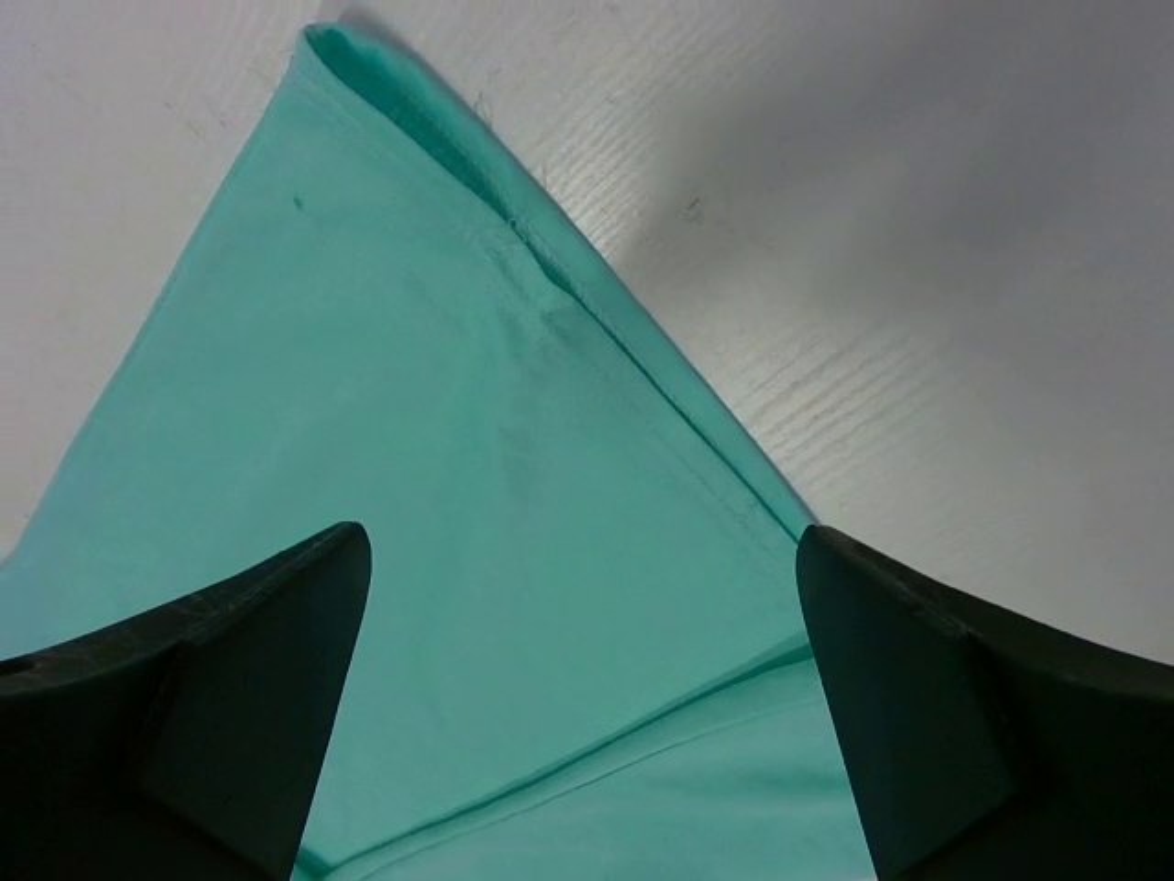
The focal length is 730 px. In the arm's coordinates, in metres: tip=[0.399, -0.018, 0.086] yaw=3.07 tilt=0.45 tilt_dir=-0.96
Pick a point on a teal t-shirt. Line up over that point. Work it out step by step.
Teal t-shirt: pixel (389, 344)
Where the gripper would land: (650, 377)
Gap right in the image: about -0.086 m
Gap up in the image: about 0.000 m
Image right, in the arm's axes = (cos(yaw), sin(yaw)) = (cos(3.07), sin(3.07)) = (-0.997, 0.072)
Image up, in the arm's axes = (-sin(yaw), cos(yaw)) = (-0.072, -0.997)
Move = gap right * image right + gap up * image up = -0.086 * (-0.997, 0.072) + 0.000 * (-0.072, -0.997) = (0.086, -0.006) m
Goal = tip + move = (0.399, -0.018) + (0.086, -0.006) = (0.485, -0.024) m
Distance to move = sqrt(0.086^2 + (-0.006)^2) = 0.086 m
Already lined up (within 0.02 m)? 0.086 >= 0.02, so no
